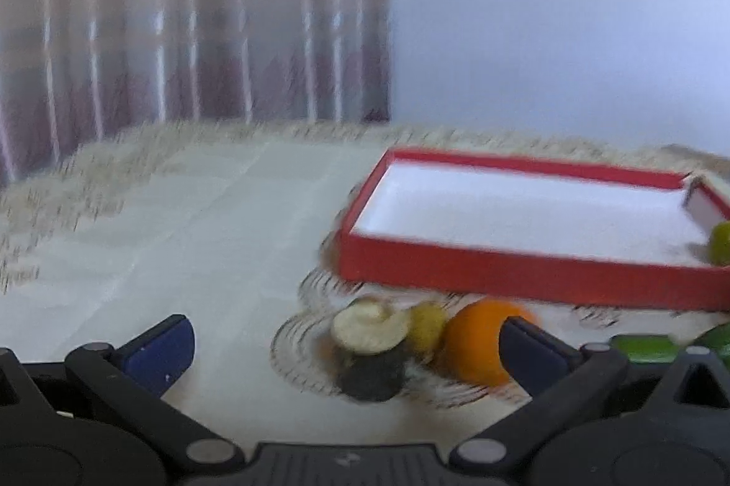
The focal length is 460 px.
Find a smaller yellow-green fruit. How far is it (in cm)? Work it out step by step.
Location: (426, 325)
Edge pixels: (423, 363), (430, 301)
Span in pixels = √((430 - 423)² + (363 - 301)²) = 62 px
True span ≈ 3.0 cm
Depth = focal length · true span / span in pixels = 460 · 3.0 / 62 = 22.3 cm
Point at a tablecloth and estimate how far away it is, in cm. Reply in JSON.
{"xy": [143, 235], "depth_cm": 33.8}
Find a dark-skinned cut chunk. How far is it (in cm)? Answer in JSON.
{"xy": [370, 353], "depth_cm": 18.1}
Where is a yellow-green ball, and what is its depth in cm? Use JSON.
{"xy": [728, 242], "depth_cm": 26.0}
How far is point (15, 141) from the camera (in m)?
0.600
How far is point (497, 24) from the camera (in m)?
1.104
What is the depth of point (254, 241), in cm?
33.4
